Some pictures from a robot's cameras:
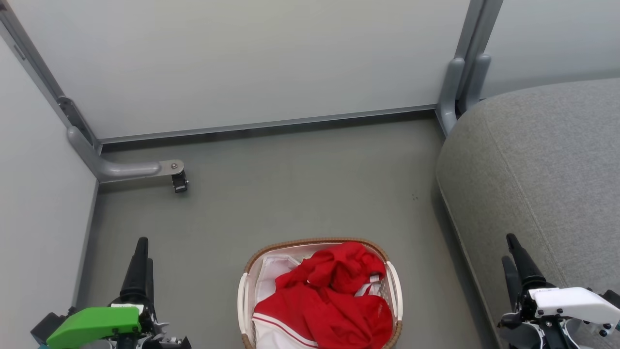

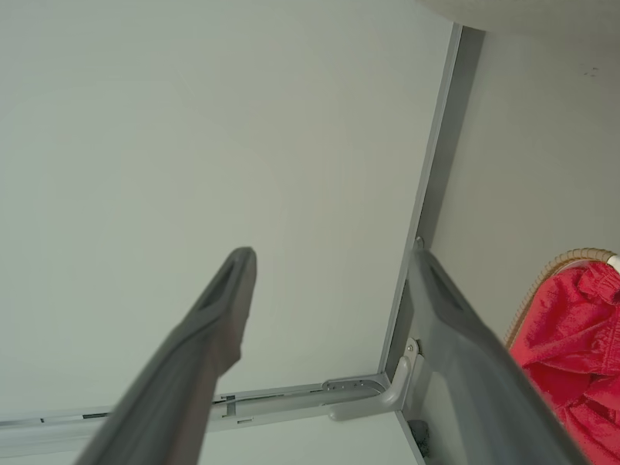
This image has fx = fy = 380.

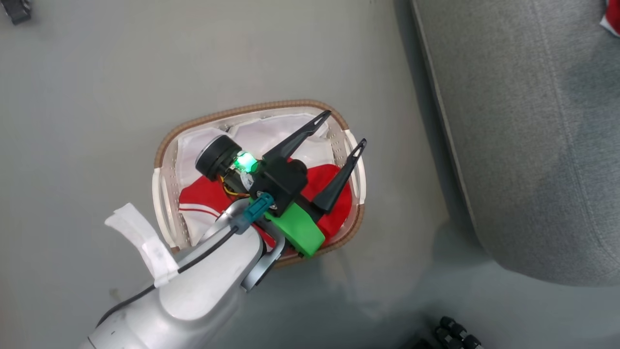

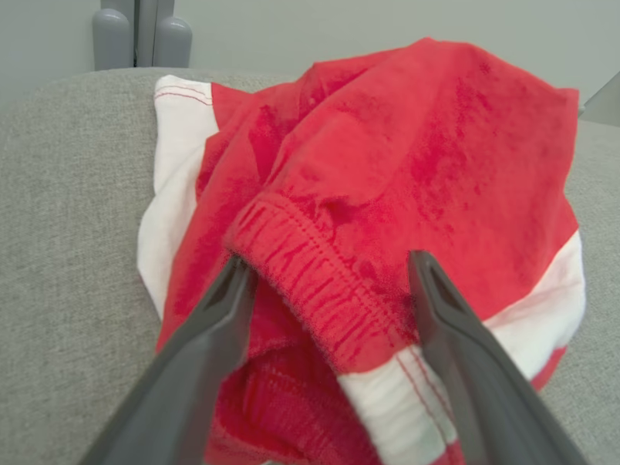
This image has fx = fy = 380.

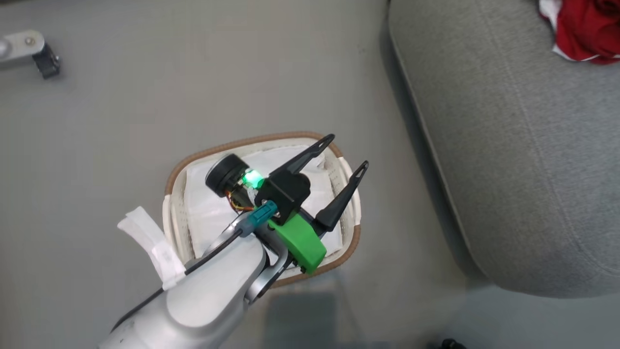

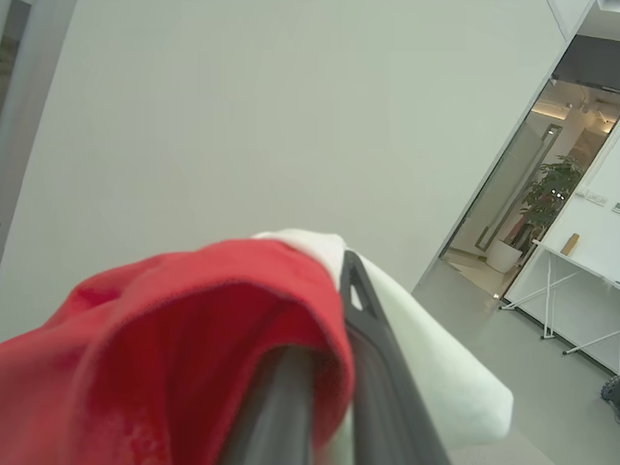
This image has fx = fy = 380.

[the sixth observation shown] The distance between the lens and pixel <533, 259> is 135 in.
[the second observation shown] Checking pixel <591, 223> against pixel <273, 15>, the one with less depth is pixel <591, 223>.
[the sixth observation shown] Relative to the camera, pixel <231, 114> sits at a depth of 21 in.
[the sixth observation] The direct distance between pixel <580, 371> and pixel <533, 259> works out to 40 in.
